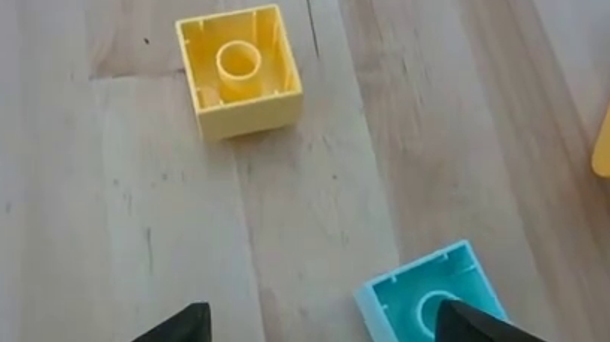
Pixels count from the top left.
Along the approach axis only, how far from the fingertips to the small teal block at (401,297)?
0.8 inches

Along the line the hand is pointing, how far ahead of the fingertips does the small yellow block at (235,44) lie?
2.2 inches

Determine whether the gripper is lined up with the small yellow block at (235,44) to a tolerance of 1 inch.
nope

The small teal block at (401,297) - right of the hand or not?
yep

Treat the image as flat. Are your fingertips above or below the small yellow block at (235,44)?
below

